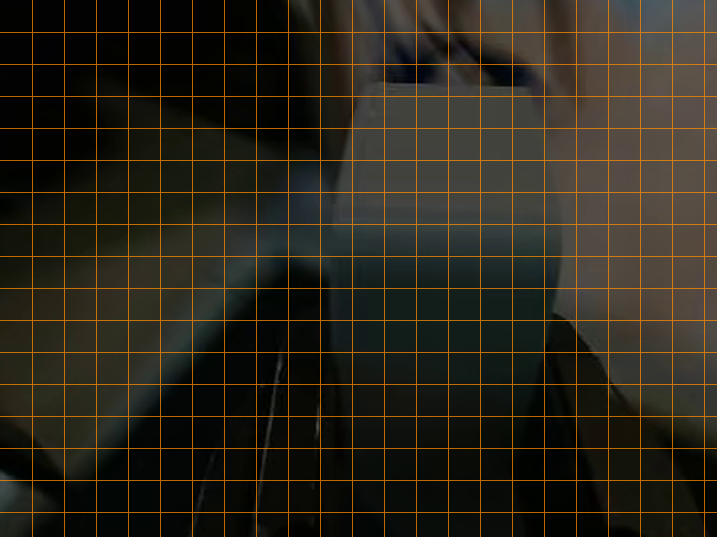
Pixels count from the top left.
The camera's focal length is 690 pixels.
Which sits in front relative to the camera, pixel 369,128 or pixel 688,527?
Pixel 688,527

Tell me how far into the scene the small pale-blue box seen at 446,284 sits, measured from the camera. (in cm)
~7.1 cm

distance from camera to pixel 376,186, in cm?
~8.2 cm

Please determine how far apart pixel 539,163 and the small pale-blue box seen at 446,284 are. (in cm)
~2.3 cm

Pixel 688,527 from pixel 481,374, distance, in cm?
~2.4 cm

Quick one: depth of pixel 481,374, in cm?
~7.8 cm

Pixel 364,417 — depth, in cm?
~8.4 cm

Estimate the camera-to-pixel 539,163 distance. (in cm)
~8.3 cm

